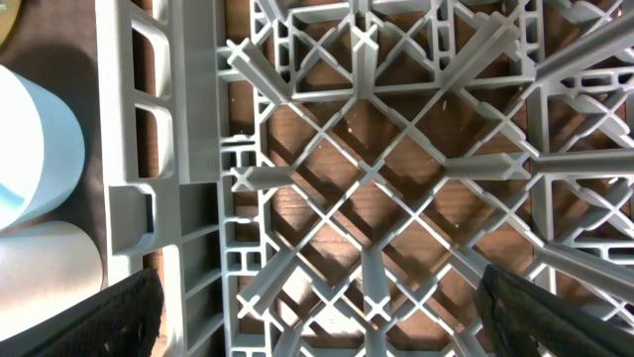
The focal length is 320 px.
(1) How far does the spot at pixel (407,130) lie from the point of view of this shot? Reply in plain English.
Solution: As far as I can tell, the spot at pixel (407,130) is 0.189 m from the camera.
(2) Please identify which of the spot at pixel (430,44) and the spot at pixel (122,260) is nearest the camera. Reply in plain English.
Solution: From the camera's viewpoint, the closer of the spot at pixel (430,44) and the spot at pixel (122,260) is the spot at pixel (122,260).
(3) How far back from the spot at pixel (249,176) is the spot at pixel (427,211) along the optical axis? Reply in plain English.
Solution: The offset in depth of the spot at pixel (427,211) relative to the spot at pixel (249,176) is 0.081 m.
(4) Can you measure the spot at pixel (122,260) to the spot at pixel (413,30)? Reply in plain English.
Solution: The spot at pixel (122,260) and the spot at pixel (413,30) are 0.192 m apart.
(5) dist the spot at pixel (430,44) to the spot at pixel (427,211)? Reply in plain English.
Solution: The distance of the spot at pixel (430,44) from the spot at pixel (427,211) is about 0.107 m.
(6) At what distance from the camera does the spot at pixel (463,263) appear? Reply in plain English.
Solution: Measured from the camera, the spot at pixel (463,263) is 0.174 m away.
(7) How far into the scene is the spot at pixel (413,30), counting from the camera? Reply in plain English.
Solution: In camera coordinates, the spot at pixel (413,30) has a depth of 0.188 m.
